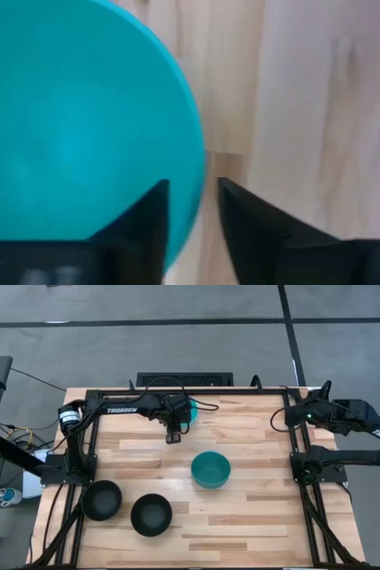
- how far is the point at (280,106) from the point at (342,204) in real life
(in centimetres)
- About 7.3 cm
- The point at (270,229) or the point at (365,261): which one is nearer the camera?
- The point at (365,261)
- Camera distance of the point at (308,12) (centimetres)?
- About 16.9 cm
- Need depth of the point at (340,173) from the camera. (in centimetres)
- About 17.0 cm
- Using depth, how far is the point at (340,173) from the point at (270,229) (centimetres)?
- About 12.9 cm
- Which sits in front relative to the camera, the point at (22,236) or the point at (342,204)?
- The point at (22,236)
